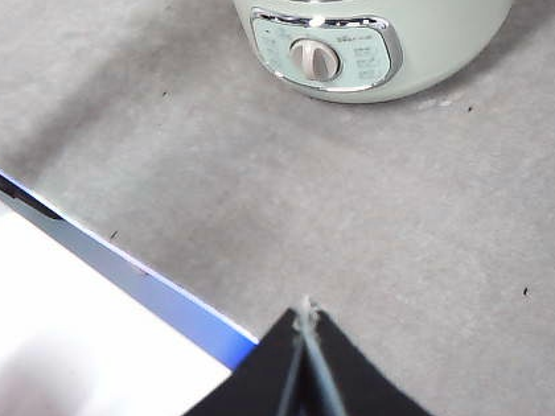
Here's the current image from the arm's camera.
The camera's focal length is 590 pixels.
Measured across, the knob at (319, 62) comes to 2.7 cm.
